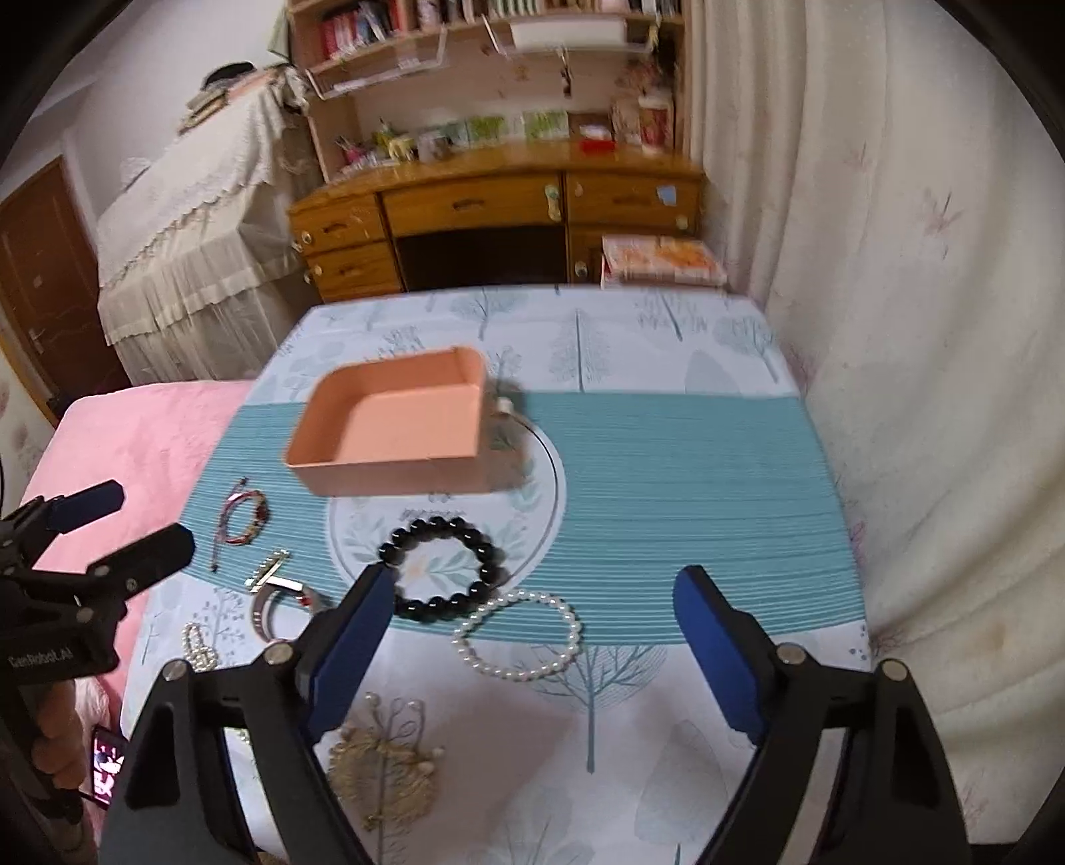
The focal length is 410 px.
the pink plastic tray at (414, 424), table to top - 1.8 inches
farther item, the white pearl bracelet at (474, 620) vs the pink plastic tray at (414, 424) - The pink plastic tray
